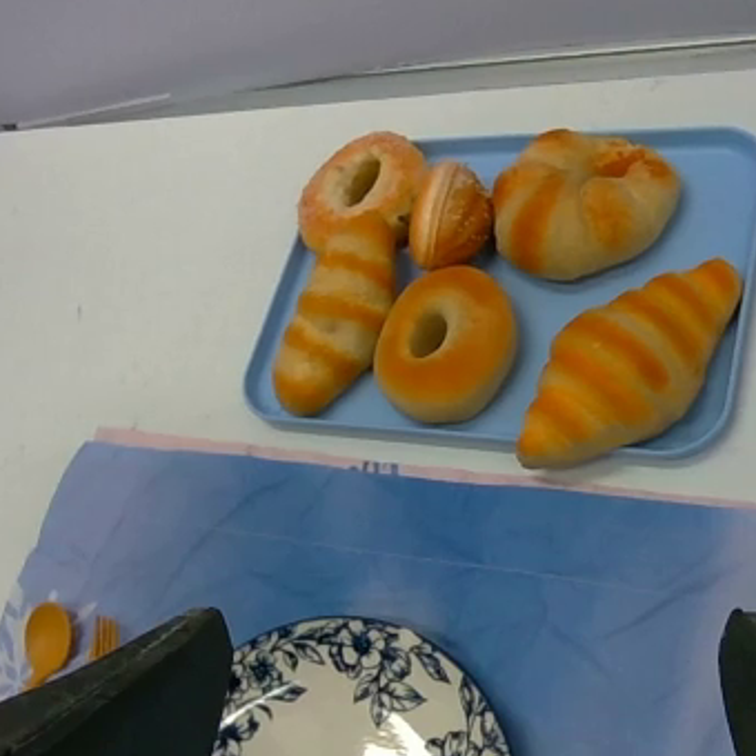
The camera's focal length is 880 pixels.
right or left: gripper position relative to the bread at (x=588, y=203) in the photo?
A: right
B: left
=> B
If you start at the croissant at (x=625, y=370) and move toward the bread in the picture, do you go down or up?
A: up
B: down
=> A
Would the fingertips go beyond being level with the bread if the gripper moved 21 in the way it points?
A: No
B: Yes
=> B
